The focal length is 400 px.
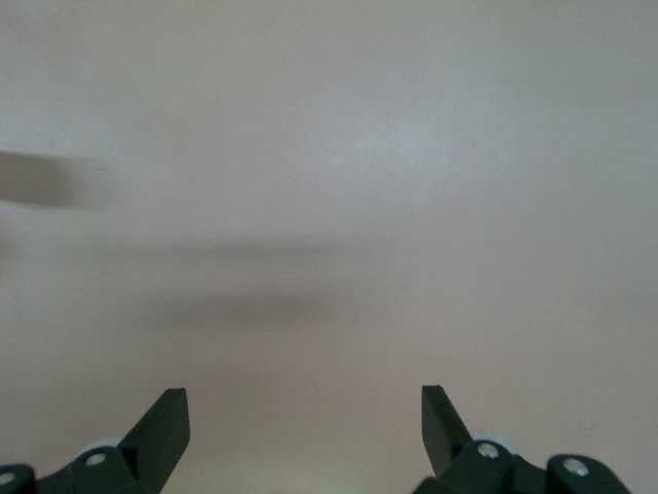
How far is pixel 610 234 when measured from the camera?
0.601m

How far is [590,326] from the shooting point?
0.626m

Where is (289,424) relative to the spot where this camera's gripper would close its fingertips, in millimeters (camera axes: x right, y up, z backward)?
(-60, -235, -500)

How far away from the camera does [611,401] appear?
25.41 inches

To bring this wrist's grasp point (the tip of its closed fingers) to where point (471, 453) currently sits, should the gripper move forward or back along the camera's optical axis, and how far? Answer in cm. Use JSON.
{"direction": "back", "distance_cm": 5.9}

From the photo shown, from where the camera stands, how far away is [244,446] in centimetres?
67.3

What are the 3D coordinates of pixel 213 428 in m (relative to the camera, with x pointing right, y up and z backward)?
(-0.199, -0.304, -0.668)

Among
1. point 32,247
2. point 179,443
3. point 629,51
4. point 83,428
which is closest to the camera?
point 179,443

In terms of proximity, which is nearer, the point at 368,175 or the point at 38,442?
the point at 368,175

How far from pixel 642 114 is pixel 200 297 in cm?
71.4

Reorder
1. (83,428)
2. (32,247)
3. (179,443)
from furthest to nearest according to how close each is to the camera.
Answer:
1. (83,428)
2. (32,247)
3. (179,443)

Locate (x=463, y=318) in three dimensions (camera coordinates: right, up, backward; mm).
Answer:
(208, -111, -628)

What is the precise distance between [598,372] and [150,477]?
72.2 cm

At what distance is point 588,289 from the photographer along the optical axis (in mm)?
616

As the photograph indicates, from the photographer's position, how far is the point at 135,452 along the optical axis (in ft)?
0.374

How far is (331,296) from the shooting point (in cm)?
62.7

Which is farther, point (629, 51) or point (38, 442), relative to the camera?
point (38, 442)

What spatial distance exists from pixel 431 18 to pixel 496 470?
1.985 feet

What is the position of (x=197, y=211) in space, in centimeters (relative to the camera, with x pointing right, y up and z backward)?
(-20.4, 5.7, -60.9)

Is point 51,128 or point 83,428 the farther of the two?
point 83,428

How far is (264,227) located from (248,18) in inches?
11.85

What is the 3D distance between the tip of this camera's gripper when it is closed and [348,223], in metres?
0.456

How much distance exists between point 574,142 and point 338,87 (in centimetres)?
35.5

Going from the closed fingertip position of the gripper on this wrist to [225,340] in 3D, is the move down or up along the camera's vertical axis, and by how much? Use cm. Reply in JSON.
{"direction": "down", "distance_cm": 8.8}

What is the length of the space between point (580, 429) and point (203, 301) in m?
0.656

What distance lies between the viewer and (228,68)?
0.574m

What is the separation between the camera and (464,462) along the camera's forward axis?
102mm
